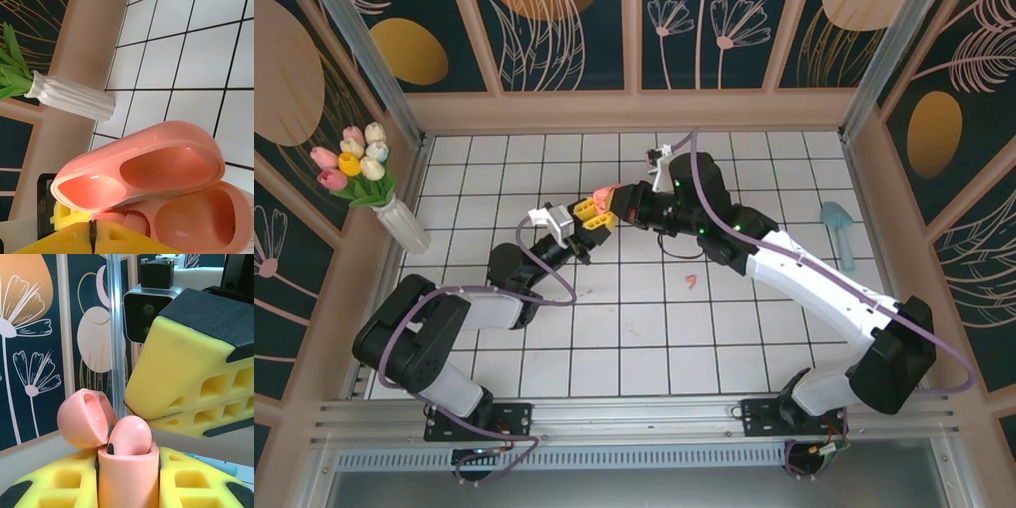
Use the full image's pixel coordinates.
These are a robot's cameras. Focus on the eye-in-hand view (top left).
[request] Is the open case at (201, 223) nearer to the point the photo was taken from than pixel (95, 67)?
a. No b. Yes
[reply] b. Yes
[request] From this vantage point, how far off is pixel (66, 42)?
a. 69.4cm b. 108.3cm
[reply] a. 69.4cm
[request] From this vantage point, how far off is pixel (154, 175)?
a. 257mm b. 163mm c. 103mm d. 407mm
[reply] c. 103mm
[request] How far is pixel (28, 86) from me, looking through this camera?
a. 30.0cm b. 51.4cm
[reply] b. 51.4cm
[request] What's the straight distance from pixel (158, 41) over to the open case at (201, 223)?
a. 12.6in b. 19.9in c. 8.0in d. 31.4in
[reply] b. 19.9in
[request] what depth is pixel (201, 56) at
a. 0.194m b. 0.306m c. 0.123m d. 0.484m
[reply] d. 0.484m
